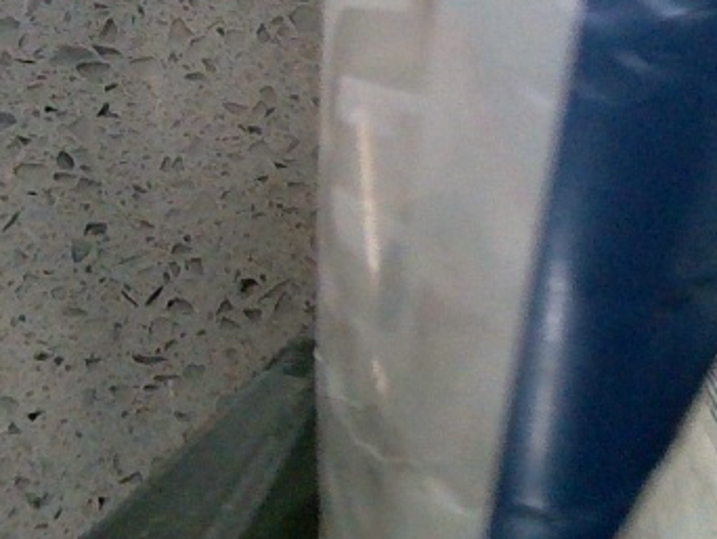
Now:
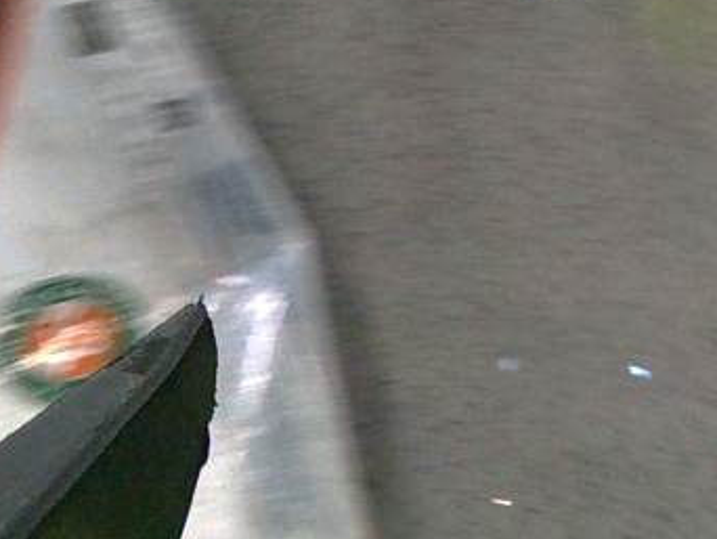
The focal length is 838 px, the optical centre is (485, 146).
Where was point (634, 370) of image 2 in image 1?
out of view
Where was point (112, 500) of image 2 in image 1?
on the gripper
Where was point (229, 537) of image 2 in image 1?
out of view
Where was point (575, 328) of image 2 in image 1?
out of view
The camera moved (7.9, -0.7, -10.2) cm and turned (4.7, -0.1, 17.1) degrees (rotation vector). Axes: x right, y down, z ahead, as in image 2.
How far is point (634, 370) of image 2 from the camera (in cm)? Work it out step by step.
Match in image 1: out of view, so can't triangulate
Depth by eye ~ 30.8 cm
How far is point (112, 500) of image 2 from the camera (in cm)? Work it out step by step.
Match in image 1: it moves with the camera, so can't triangulate
Depth by eye ~ 7.8 cm
